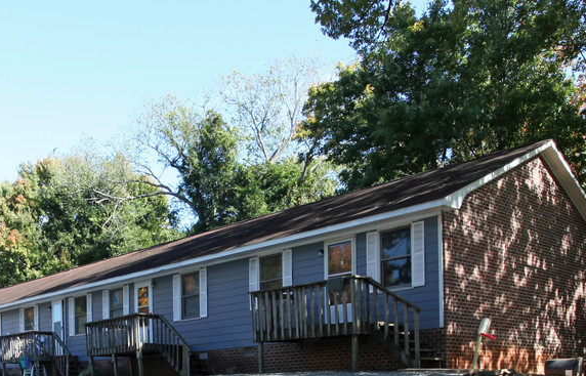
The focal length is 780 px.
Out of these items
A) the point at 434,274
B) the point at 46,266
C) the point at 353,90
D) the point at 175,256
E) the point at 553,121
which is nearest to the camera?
the point at 434,274

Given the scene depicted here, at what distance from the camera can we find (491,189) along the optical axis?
16788 millimetres

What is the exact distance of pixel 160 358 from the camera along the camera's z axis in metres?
21.0

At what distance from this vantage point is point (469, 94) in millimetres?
26412

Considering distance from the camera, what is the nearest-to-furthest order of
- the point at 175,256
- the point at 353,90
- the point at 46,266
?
the point at 175,256 → the point at 353,90 → the point at 46,266

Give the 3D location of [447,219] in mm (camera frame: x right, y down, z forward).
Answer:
(2888, 624, 15269)

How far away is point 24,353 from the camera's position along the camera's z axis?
2413 centimetres

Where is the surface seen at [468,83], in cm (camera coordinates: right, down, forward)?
(561, -334, 2653)

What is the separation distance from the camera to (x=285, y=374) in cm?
1471

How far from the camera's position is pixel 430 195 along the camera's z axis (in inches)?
610

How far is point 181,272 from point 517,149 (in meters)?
8.86

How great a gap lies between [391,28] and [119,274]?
10965mm

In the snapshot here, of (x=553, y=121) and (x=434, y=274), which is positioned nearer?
(x=434, y=274)

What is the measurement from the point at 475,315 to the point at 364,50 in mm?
5628

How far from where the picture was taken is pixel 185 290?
2072 cm

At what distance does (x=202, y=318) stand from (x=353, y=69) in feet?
47.8

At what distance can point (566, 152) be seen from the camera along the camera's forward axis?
2578cm

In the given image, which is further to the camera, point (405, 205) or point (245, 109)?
point (245, 109)

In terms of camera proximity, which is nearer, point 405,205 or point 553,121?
point 405,205

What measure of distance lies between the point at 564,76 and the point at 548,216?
9.05 m

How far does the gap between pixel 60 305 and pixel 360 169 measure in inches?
478

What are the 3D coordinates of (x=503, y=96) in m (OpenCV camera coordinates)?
(6.53, -2.82, 25.84)

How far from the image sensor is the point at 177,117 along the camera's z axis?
43226 millimetres
